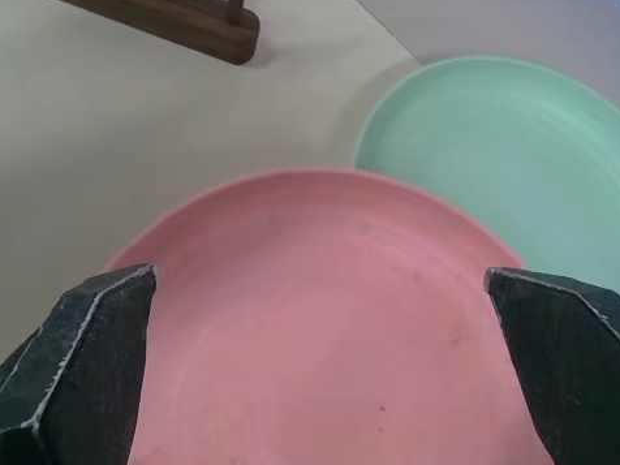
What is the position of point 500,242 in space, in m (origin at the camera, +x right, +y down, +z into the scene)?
(0.079, 0.004, 0.218)

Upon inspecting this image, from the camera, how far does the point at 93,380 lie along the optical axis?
6.8 centimetres

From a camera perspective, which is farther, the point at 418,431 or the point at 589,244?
the point at 589,244

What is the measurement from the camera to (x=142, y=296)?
0.094m

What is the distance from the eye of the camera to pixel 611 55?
0.381 metres

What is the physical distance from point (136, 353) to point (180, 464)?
115mm

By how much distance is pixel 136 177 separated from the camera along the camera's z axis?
0.243 meters

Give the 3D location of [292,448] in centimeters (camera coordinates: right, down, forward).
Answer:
(-0.7, 8.2, 19.4)

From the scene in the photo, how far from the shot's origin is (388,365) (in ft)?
0.708

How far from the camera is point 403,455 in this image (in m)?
0.201

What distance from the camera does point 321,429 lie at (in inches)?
7.86

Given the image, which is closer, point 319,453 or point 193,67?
point 319,453

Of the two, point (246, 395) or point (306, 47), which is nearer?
point (246, 395)

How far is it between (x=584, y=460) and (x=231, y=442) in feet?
0.462

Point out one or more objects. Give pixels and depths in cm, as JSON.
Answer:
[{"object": "green plate", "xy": [526, 172], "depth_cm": 29.9}, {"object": "pink plate", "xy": [318, 343], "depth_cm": 21.4}]

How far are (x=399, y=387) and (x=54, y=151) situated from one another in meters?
0.190

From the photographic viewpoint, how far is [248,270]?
0.212 metres
